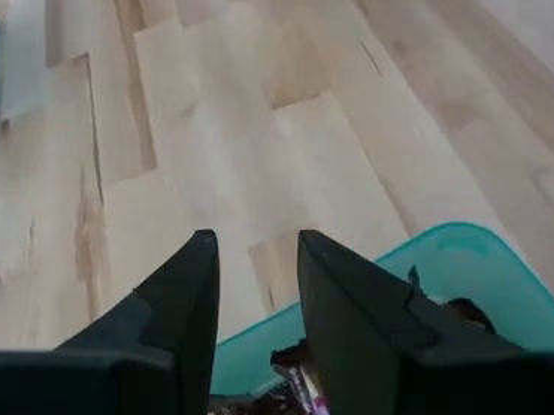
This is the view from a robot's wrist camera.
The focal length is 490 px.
left-right and up-down from the gripper's centerline to the green bin at <472, 272> - 96 millimeters to the right, then 54 millimeters down
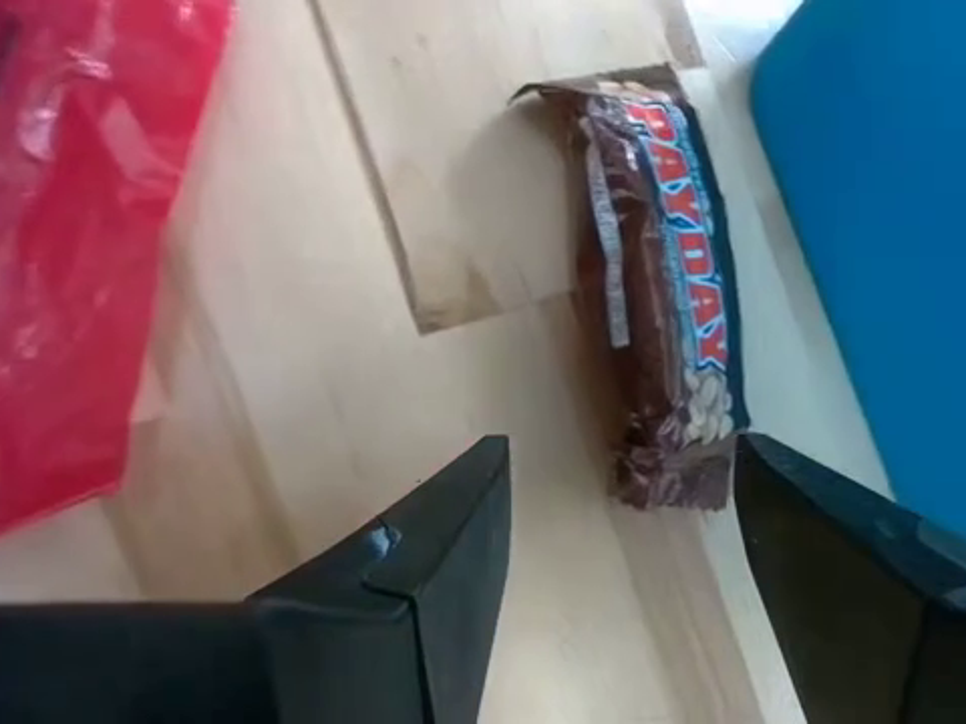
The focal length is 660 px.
left-right and up-down from the gripper's centerline to the blue plastic bin at <946, 262> - 61 millimeters to the right, then 29 millimeters up
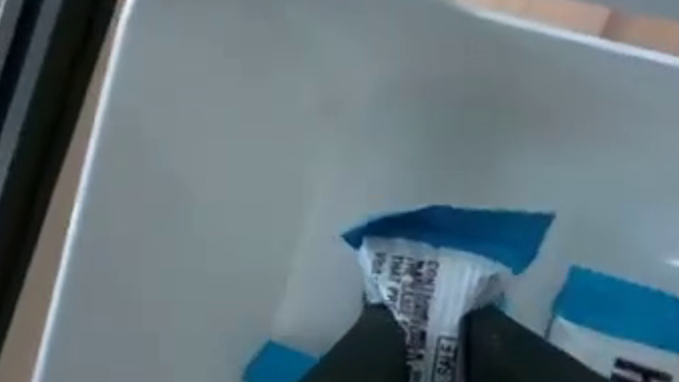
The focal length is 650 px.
left-right and up-down from the gripper's centerline to the blue-and-white bar at <432, 284> - 1 millimeter to the left, then 13 millimeters up
